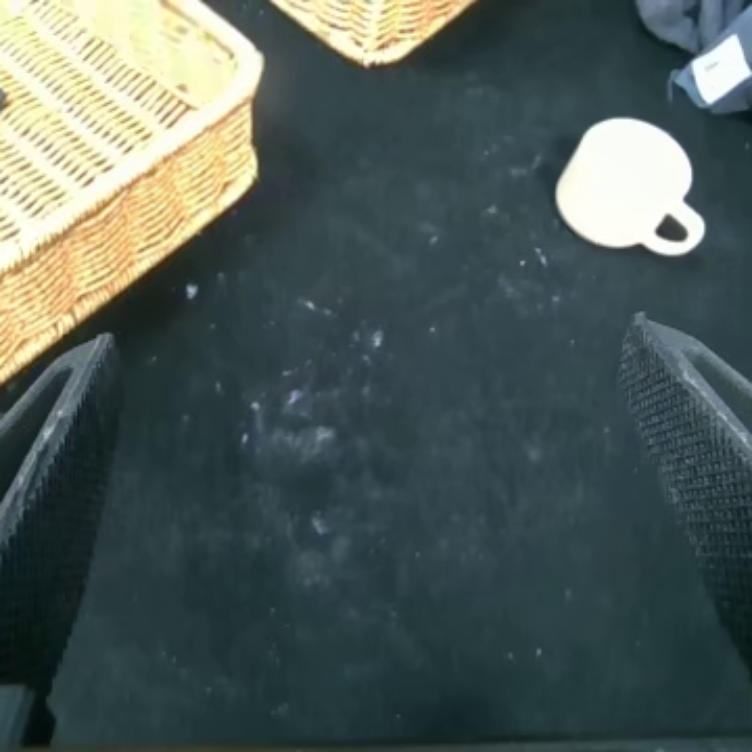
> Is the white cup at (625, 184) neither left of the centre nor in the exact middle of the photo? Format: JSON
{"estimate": "yes"}
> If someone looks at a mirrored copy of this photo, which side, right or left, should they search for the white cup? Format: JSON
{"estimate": "left"}
